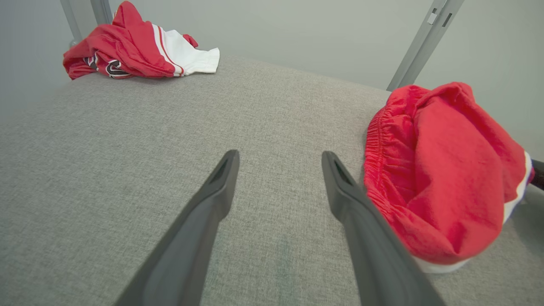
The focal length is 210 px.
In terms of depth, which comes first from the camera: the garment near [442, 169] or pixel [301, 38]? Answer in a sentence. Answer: Of pixel [301, 38] and the garment near [442, 169], the one nearer the lens is the garment near [442, 169].
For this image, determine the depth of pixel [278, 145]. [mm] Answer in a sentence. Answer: Relative to the camera, pixel [278, 145] sits at a depth of 216 millimeters.
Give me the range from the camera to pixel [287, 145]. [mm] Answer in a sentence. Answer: From the lens, pixel [287, 145] is about 217 millimeters away.
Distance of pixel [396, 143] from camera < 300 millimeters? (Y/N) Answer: Y.
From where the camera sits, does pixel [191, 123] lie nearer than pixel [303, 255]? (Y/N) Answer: N.
